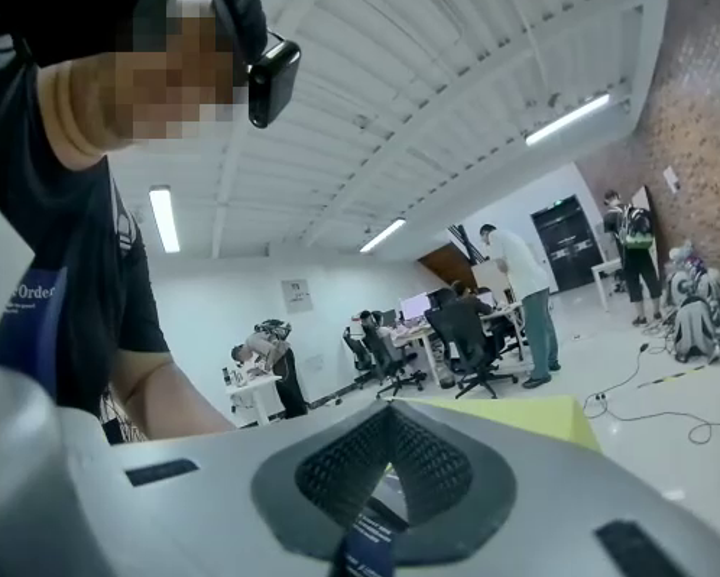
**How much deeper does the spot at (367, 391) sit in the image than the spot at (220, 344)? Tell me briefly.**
It's 0.45 m deeper.

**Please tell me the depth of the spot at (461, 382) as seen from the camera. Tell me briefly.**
I'd say 2.15 m.

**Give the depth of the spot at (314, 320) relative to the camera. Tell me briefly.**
Estimated at 3.90 m.

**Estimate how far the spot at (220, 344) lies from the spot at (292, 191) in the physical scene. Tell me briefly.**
roughly 2.43 m

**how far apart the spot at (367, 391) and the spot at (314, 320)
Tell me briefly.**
roughly 1.55 m

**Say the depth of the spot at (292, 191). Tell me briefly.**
About 2.78 m.

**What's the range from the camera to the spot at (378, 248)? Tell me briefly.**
That's 5.34 m.

